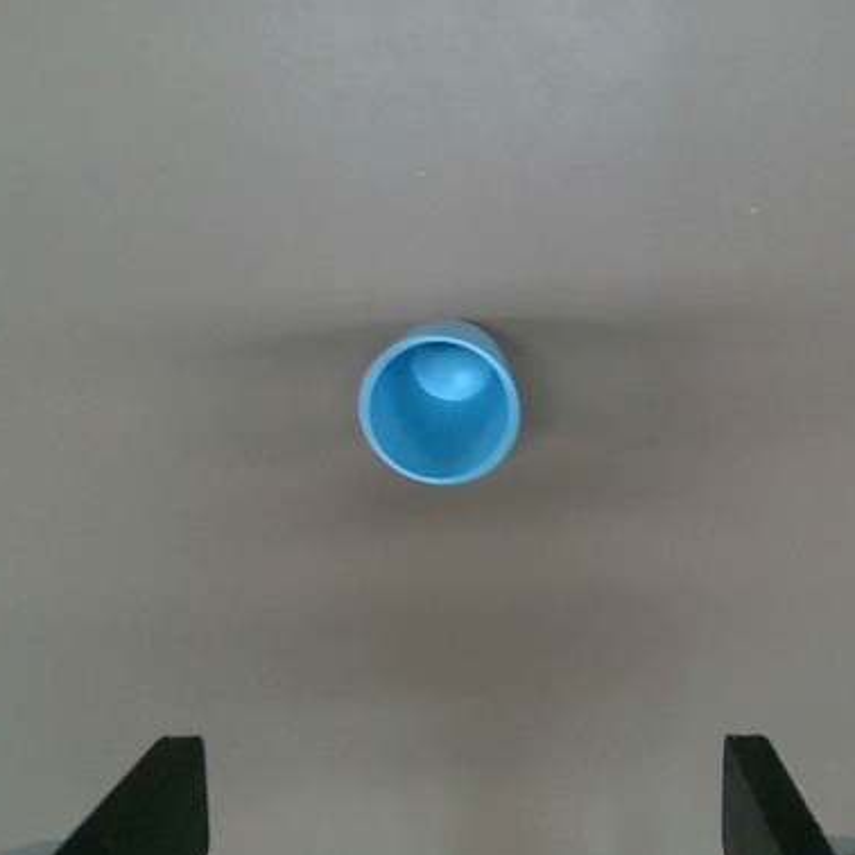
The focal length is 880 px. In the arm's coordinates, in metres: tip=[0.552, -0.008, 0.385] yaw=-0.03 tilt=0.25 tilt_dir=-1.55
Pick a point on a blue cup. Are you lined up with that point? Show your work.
Blue cup: at (437, 396)
Going straight down, the gripper lands at: (493, 343)
Offset right in the picture ≈ -0.037 m
Offset up in the picture ≈ -0.051 m
Picture right, in the arm's axes = (cos(yaw), sin(yaw)) = (cos(-0.03), sin(-0.03)) = (1.000, -0.030)
Picture up, in the arm's axes = (-sin(yaw), cos(yaw)) = (0.030, 1.000)
Move = offset right × picture right + offset up × picture up = -0.037 × (1.000, -0.030) + (-0.051) × (0.030, 1.000) = (-0.039, -0.050) m
Goal = tip + move = (0.552, -0.008) + (-0.039, -0.050) = (0.513, -0.058) m
Distance to move = √((-0.039)² + (-0.050)²) = 0.063 m
Lined up (within 0.02 m)? 0.063 ≥ 0.02, so no
